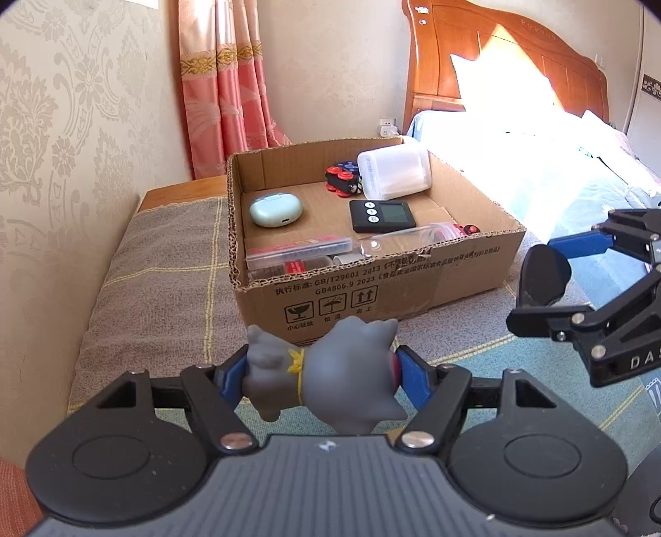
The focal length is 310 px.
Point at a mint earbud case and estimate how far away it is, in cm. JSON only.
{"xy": [274, 210], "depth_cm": 32.5}
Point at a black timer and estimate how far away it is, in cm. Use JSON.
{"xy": [381, 215], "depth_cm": 33.0}
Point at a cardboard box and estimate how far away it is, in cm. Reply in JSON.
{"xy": [393, 284], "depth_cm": 22.5}
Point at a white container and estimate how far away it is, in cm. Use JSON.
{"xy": [393, 174], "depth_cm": 35.0}
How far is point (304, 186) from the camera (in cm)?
41.2
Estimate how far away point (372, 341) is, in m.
0.134
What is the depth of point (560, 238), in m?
0.192
